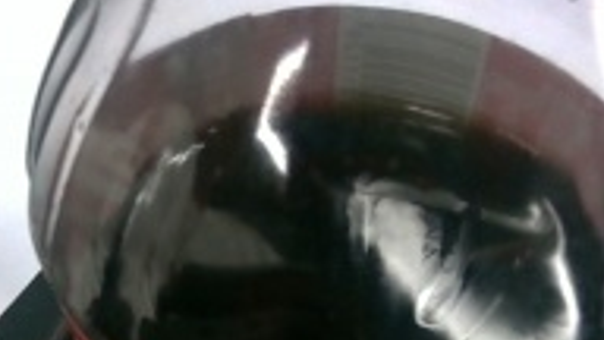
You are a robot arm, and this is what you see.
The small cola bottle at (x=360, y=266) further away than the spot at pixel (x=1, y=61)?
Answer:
Nope
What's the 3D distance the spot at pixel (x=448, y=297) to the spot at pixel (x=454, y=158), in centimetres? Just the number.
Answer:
1.1
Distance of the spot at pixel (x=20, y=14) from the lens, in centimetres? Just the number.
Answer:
37.7
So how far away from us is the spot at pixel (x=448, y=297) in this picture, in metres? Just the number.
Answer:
0.055
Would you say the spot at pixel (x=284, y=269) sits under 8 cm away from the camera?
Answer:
Yep
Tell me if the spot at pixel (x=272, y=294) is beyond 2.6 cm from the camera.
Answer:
Yep
